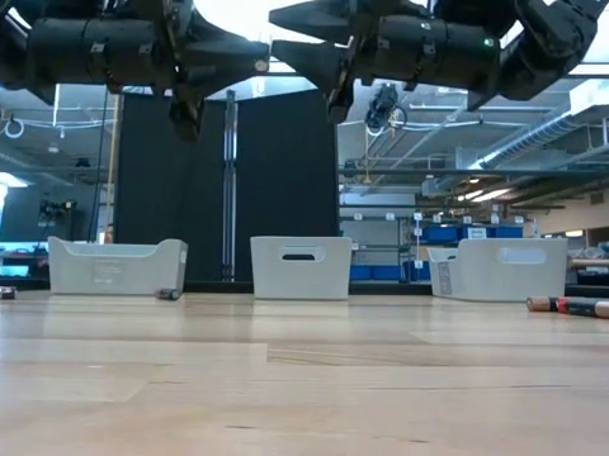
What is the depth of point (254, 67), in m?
0.377
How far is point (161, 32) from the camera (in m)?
0.339
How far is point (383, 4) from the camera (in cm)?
31.2
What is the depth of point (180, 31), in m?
0.333
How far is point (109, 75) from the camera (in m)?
0.369
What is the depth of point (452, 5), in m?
0.387
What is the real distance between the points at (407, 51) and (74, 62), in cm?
29.2
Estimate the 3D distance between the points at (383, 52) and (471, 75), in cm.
8.8
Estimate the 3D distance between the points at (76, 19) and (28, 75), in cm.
6.5
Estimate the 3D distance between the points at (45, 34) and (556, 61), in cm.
44.1
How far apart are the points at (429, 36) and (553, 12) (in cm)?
10.1
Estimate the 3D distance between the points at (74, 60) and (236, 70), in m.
0.141
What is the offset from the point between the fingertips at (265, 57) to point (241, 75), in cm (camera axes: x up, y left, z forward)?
-1.5, 2.2, 0.2
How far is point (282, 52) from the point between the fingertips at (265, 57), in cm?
2.8
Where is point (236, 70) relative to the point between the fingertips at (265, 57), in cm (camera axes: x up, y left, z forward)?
-1.1, 2.7, 0.2
